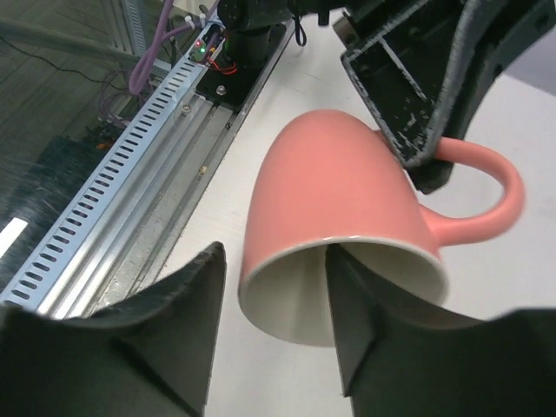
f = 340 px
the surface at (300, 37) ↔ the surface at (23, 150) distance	42.5cm
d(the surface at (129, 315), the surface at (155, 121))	42.0cm
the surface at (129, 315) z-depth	7.2cm
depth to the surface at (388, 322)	6.8cm
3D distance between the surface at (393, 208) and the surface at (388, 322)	5.5cm
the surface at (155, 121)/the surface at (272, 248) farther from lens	The surface at (155, 121)
